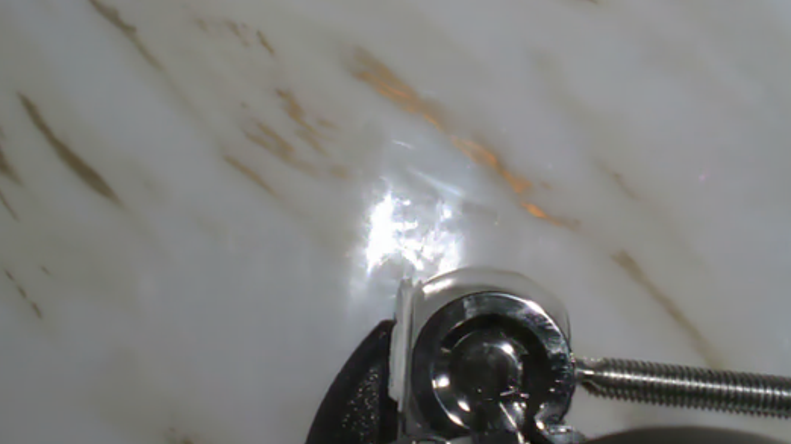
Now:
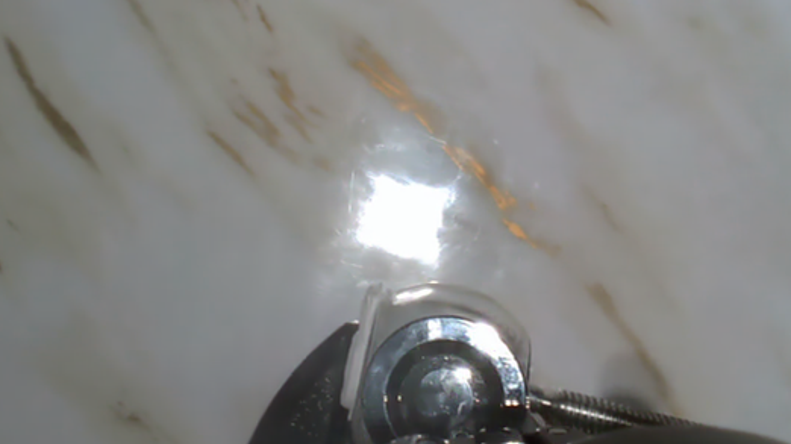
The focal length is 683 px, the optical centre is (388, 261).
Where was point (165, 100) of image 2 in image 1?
[180, 132]
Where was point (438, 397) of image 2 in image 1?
[484, 372]
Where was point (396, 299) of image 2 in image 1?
[429, 287]
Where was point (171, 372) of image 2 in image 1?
[218, 392]
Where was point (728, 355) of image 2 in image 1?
[759, 303]
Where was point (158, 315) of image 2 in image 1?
[198, 339]
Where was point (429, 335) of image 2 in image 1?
[467, 314]
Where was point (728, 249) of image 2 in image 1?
[742, 201]
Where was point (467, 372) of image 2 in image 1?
[509, 344]
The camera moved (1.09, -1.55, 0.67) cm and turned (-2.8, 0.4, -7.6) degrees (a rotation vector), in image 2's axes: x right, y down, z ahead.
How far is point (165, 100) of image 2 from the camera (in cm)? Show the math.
Same point in image 1: (180, 132)
Lens distortion: small
Without the rotation = (180, 132) rotated by (2.8, -0.4, 7.6) degrees = (194, 70)
Disparity in y = 70 − 100 = -30 px
Pixels from centre = 70 − 261 = -191 px
Depth = (focal length × move down − pixels from centre × move ahead) ÷ disparity = (683 × (-1.55) − (-191) × 0.67) ÷ (-30) = (-1058.65 − (-127.97)) ÷ (-30) = -930.68 ÷ (-30) = 31.0 cm
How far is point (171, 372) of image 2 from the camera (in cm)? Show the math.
Same point in image 1: (218, 392)
Lens distortion: small
Without the rotation = (218, 392) rotated by (2.8, -0.4, 7.6) degrees = (201, 334)
Disparity in y = 334 − 372 = -38 px
Pixels from centre = 334 − 261 = 73 px
Depth = (focal length × move down − pixels from centre × move ahead) ÷ disparity = (683 × (-1.55) − 73 × 0.67) ÷ (-38) = (-1058.65 − 48.91) ÷ (-38) = -1107.56 ÷ (-38) = 29.1 cm
